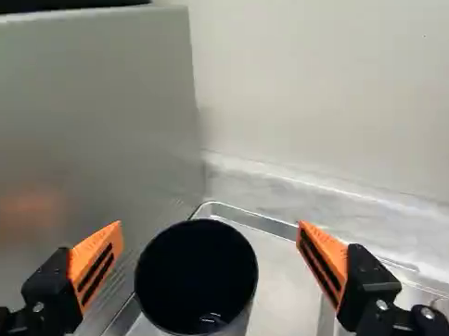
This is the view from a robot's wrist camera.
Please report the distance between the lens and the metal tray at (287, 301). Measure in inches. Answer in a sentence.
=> It's roughly 11.5 in from the lens.
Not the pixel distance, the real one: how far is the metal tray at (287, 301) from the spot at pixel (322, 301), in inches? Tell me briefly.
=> Around 1.7 in.
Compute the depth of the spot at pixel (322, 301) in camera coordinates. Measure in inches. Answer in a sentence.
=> The spot at pixel (322, 301) sits about 11.4 in away.
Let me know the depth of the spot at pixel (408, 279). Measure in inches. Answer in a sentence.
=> It's about 12.7 in away.
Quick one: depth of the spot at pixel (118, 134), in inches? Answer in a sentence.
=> That's 7.8 in.
